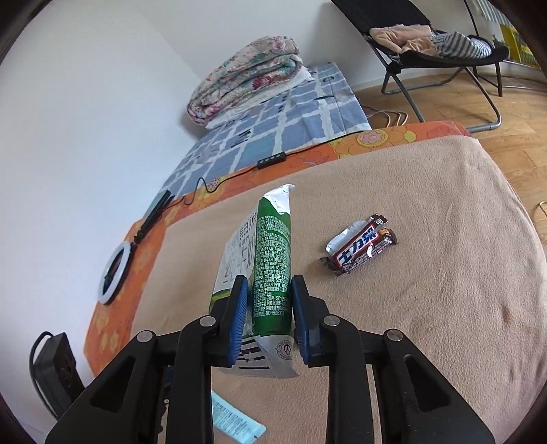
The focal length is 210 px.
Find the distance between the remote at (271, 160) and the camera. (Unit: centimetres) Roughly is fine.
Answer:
Roughly 43 centimetres from the viewpoint.
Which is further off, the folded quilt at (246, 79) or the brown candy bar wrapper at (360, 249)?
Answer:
I'd go with the folded quilt.
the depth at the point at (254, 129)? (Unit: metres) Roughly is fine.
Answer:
Roughly 0.73 metres.
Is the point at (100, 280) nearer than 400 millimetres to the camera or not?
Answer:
no
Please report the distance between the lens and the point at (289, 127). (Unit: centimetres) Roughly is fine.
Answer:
58 centimetres, roughly.
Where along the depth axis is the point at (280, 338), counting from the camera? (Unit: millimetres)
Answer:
I'd estimate 91 millimetres.
